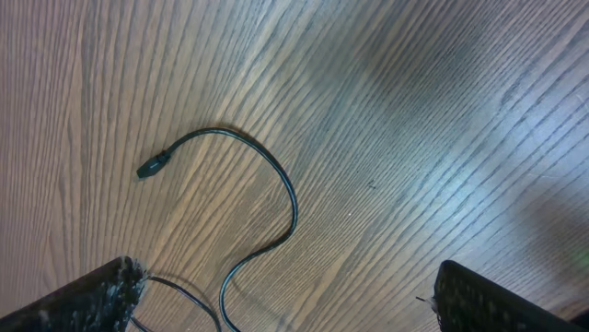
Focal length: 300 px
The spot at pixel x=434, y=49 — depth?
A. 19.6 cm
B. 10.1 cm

A

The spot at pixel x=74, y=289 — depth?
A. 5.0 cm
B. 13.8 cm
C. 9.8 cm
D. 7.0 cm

D

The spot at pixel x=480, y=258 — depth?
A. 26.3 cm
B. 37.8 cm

A

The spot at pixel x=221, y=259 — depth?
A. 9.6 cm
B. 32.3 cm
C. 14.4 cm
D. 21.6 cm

B

